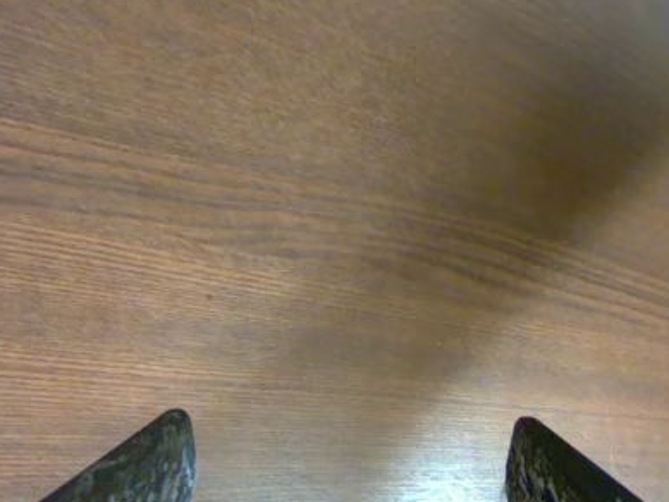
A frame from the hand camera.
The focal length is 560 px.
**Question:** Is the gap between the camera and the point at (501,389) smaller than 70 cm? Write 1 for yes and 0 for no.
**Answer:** 1

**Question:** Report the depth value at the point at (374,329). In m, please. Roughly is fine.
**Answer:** 0.29 m

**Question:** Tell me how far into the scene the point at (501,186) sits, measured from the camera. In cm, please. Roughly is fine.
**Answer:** 33 cm

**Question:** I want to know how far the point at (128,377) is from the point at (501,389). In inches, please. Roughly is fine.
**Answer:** 8 in

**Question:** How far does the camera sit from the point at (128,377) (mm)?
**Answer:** 239 mm

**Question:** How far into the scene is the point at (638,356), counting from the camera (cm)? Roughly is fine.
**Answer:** 39 cm

